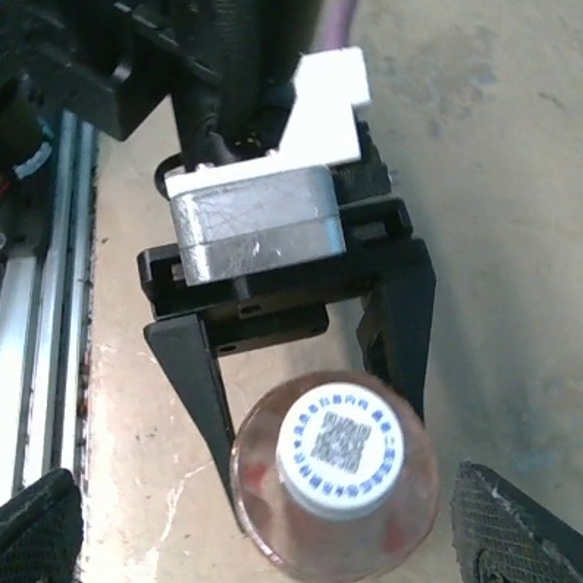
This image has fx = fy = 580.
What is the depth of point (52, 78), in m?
0.259
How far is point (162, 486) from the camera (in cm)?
33.5
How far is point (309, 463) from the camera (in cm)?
13.2
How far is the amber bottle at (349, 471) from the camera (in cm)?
17.8
